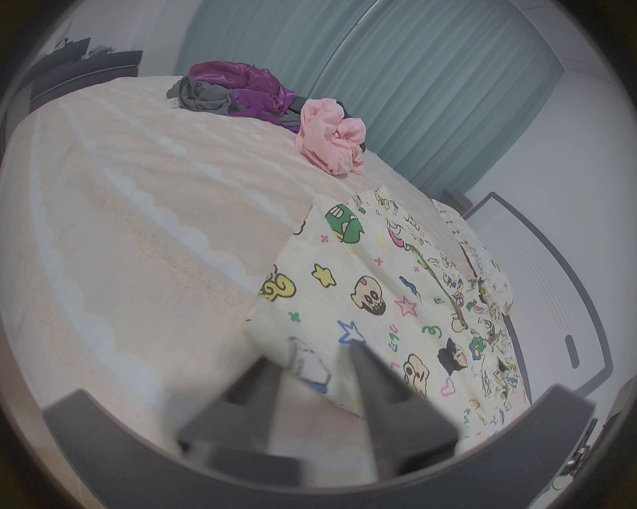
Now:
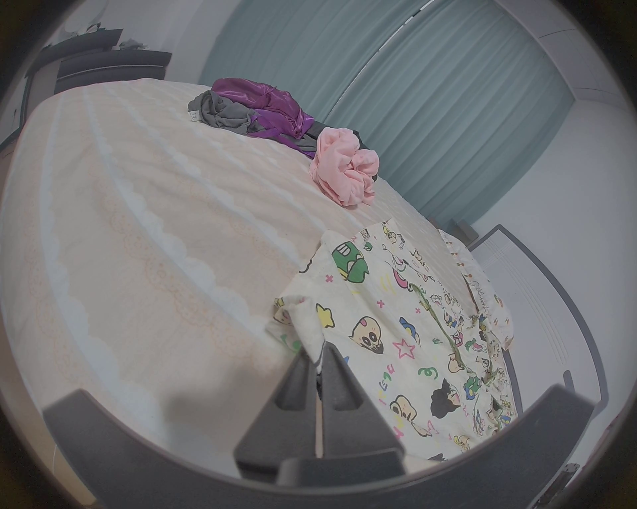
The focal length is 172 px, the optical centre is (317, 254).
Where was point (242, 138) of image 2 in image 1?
[224, 118]
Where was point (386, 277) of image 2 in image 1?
[382, 236]
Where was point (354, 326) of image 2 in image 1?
[354, 285]
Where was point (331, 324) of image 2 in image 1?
[333, 283]
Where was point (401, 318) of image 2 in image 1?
[401, 277]
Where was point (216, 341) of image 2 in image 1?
[214, 303]
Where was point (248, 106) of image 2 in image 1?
[227, 87]
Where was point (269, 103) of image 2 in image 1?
[248, 81]
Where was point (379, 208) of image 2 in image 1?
[369, 178]
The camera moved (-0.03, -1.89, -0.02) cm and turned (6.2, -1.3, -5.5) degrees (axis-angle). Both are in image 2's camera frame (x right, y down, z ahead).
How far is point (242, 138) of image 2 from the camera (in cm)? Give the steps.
In image 1: (224, 118)
Lens distortion: too large to triangulate
Estimated depth ≈ 27.5 cm
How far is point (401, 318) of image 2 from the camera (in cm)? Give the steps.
In image 1: (401, 277)
Lens distortion: too large to triangulate
Estimated depth ≈ 18.0 cm
